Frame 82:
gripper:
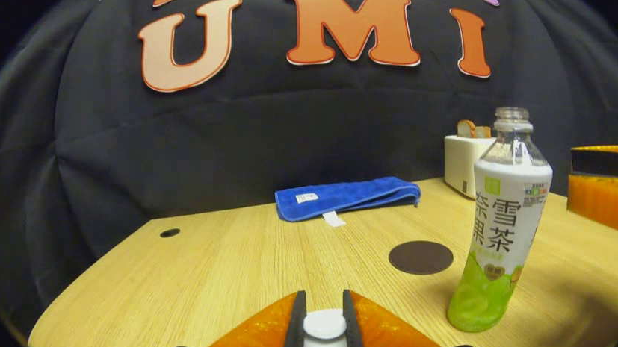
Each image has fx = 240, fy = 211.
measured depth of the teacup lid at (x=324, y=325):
10 centimeters
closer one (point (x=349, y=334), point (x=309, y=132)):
point (x=349, y=334)
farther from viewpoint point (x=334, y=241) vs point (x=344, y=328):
point (x=334, y=241)
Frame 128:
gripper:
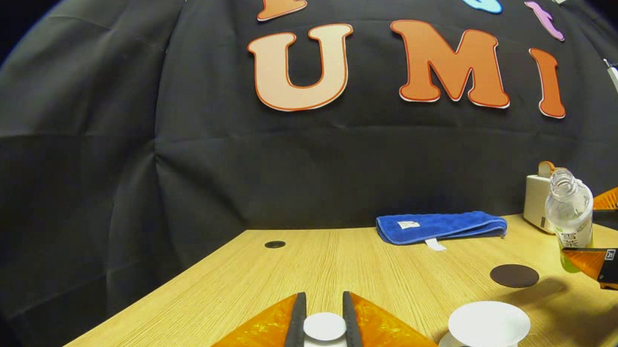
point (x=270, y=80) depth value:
69 centimeters
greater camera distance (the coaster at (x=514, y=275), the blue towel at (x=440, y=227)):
the blue towel
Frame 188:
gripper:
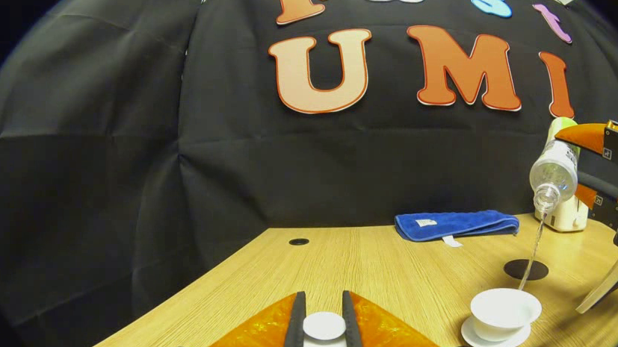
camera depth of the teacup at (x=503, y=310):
15 centimeters
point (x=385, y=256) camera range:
50 centimeters
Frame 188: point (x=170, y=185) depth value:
65 centimeters
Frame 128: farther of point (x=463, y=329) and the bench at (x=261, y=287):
the bench at (x=261, y=287)
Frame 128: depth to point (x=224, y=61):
71 centimeters
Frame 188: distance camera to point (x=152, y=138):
58 centimeters
